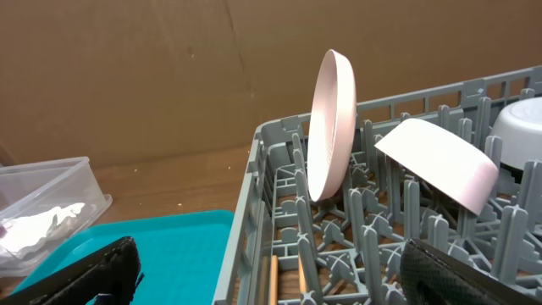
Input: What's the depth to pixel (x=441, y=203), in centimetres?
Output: Approximately 30.6cm
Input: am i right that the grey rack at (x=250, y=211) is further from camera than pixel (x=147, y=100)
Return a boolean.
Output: False
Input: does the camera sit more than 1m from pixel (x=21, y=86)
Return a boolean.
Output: False
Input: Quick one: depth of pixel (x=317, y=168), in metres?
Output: Approximately 0.384m
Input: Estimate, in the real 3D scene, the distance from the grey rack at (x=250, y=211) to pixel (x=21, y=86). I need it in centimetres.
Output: Approximately 73.2cm
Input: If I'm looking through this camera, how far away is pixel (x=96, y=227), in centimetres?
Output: Approximately 45.4cm
